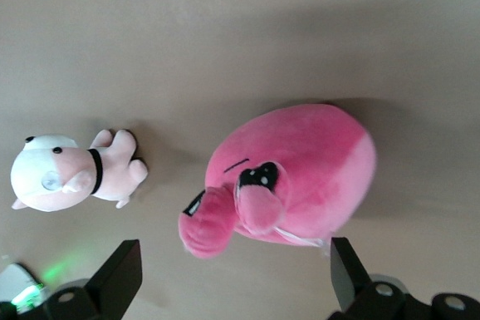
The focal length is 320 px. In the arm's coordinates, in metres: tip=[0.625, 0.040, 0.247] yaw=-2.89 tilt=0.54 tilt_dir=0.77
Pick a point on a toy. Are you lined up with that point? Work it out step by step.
Toy: at (289, 175)
Spot straight below the gripper: (320, 138)
Error right in the image ≈ -0.010 m
Error up in the image ≈ -0.015 m
Image right, in the arm's axes = (cos(yaw), sin(yaw)) = (cos(-2.89), sin(-2.89)) = (-0.969, -0.249)
Image up, in the arm's axes = (-sin(yaw), cos(yaw)) = (0.249, -0.969)
Move = error right × image right + error up × image up = -0.010 × (-0.969, -0.249) + (-0.015) × (0.249, -0.969) = (0.006, 0.017) m
New position = tip + move = (0.625, 0.040) + (0.006, 0.017) = (0.631, 0.057) m
Distance to move = √(0.006² + 0.017²) = 0.018 m
Lined up (within 0.02 m)? 0.018 < 0.02, so yes
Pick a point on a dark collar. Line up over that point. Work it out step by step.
Dark collar: at (99, 170)
Spot straight below the gripper: (320, 138)
Error right in the image ≈ -0.352 m
Error up in the image ≈ -0.128 m
Image right, in the arm's axes = (cos(yaw), sin(yaw)) = (cos(-2.89), sin(-2.89)) = (-0.969, -0.249)
Image up, in the arm's axes = (-sin(yaw), cos(yaw)) = (0.249, -0.969)
Move = error right × image right + error up × image up = -0.352 × (-0.969, -0.249) + (-0.128) × (0.249, -0.969) = (0.309, 0.212) m
New position = tip + move = (0.625, 0.040) + (0.309, 0.212) = (0.934, 0.252) m
Distance to move = √(0.309² + 0.212²) = 0.375 m
Lined up before moving (within 0.02 m)? 0.375 ≥ 0.02, so no
